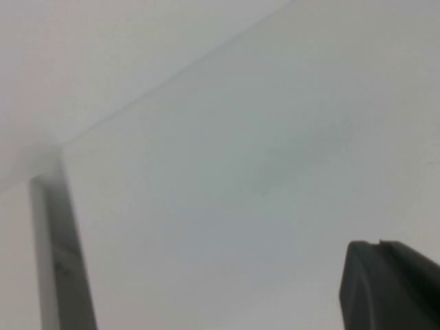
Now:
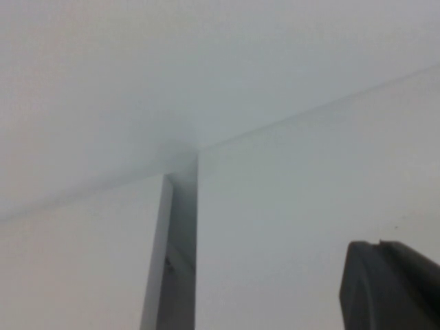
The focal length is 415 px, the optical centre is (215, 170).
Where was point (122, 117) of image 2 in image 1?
out of view
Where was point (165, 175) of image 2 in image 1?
[31, 179]
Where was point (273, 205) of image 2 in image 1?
[150, 196]
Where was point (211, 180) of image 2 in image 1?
[82, 179]
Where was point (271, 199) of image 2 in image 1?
[147, 190]
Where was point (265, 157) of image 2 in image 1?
[134, 144]
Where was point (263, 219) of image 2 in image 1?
[143, 214]
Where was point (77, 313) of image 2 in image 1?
out of view
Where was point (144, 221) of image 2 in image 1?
[16, 241]
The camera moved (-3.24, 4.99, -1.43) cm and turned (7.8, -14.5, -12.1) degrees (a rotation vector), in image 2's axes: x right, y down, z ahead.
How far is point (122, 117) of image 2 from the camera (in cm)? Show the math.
Match in image 1: out of view, so can't triangulate
Estimated depth ~ 60.5 cm
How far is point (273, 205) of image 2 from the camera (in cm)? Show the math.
Match in image 1: (150, 196)
Lens distortion: small
Corrected for the turn = (150, 196) rotated by (-7.8, 14.5, 12.1) degrees = (245, 250)
Shift in y = 250 - 205 = 45 px
Pixels from centre = 250 - 170 = 80 px
Depth = (focal length * move down - pixels from centre * move ahead) / shift = (415 * 4.99 - 80 * (-1.43)) / 45 = (2070.85 - (-114.4)) / 45 = 2185.25 / 45 = 48.6 cm
